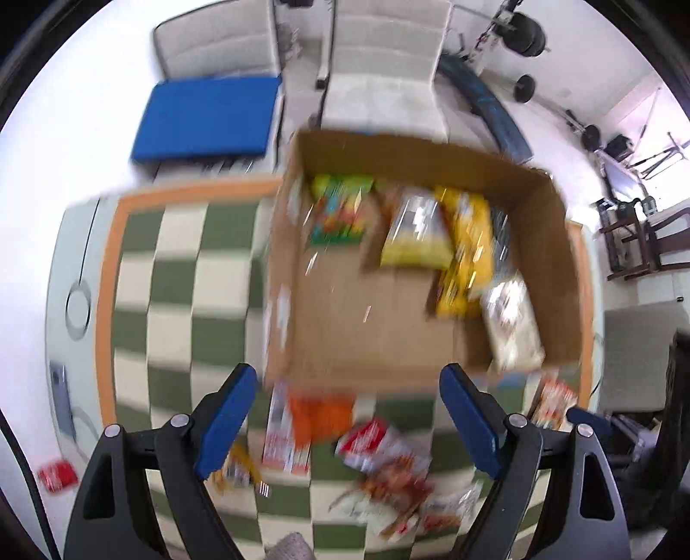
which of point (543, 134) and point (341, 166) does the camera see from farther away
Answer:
Point (543, 134).
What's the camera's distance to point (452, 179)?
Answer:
~28.6 cm.
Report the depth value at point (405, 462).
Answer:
~27.5 cm.
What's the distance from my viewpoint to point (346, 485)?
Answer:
~26.5 cm.
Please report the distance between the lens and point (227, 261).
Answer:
~29.9 cm.
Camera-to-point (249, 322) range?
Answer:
~29.1 cm.
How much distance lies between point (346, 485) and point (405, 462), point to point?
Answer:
~7.9 cm.
